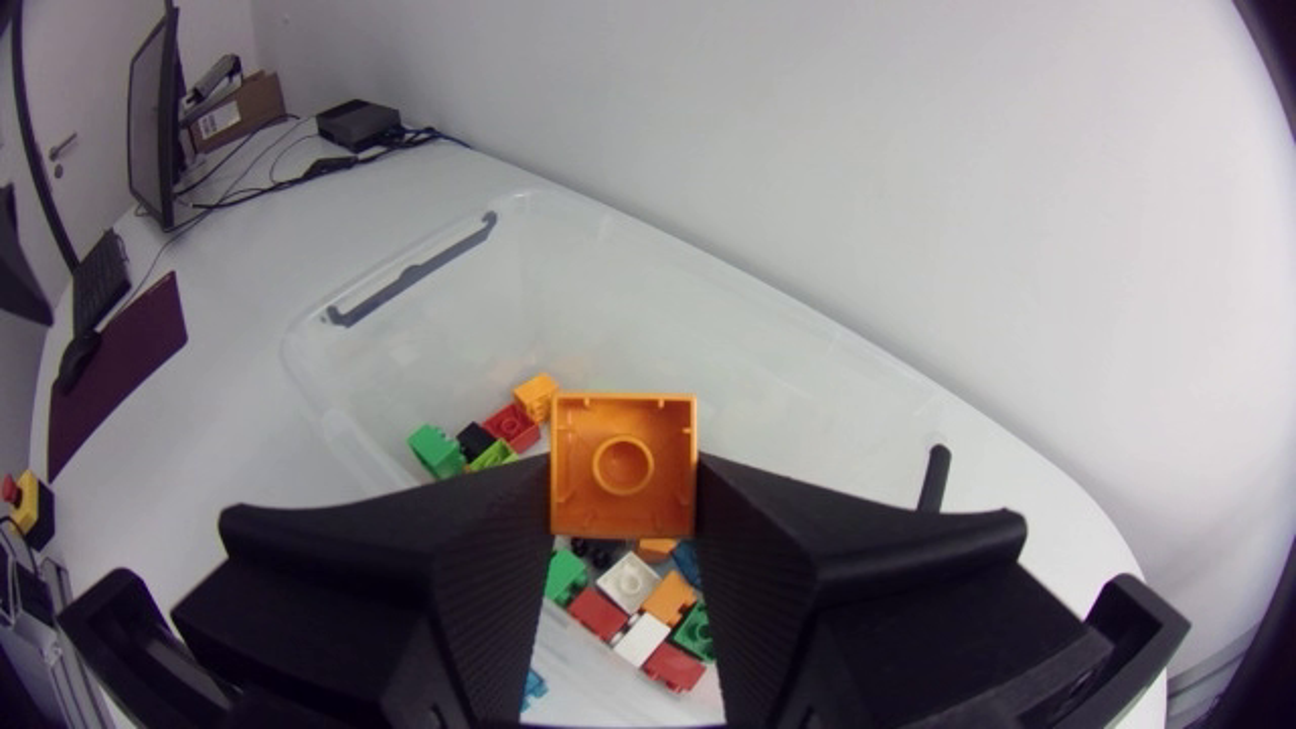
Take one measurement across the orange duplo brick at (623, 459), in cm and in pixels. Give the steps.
Actual size: about 3.1 cm
Edges: (623, 393), (623, 537)
Apparent size = 537 - 393 = 144 px
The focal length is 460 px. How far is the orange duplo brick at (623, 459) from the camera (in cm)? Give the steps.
Distance from the camera = focal length * actual size / apparent size = 460 * 3.1 / 144 = 9.9 cm
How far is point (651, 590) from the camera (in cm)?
25.8
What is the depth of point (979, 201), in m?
0.32
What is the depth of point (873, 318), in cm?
47.2
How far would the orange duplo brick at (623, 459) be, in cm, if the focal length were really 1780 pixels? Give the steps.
Distance from the camera = focal length * actual size / apparent size = 1780 * 3.1 / 144 = 38.3 cm
